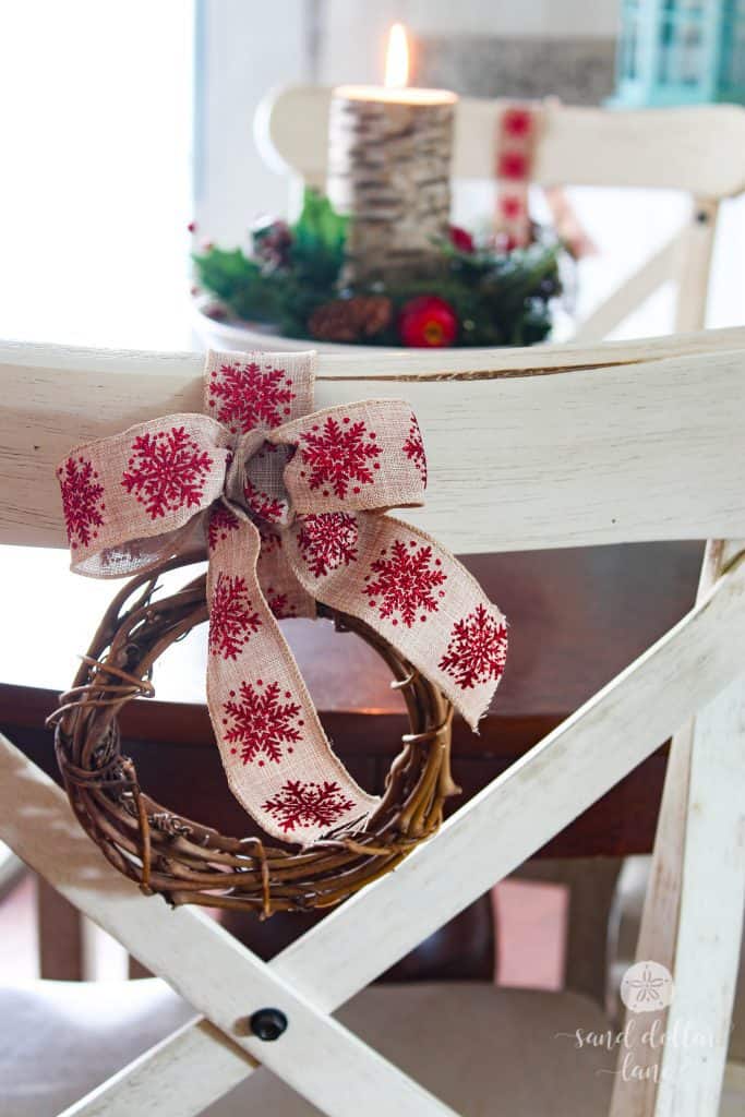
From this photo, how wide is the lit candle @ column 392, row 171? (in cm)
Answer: Around 7.5 cm across.
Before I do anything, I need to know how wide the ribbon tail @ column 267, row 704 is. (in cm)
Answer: It's about 3.7 cm across.
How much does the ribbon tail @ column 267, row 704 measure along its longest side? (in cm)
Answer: That's around 12.8 cm.
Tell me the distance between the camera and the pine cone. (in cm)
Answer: 118.2 cm, roughly.
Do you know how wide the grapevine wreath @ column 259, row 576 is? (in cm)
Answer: Looks like 15.2 cm.
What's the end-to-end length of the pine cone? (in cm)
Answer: Best guess, 5.1 cm.
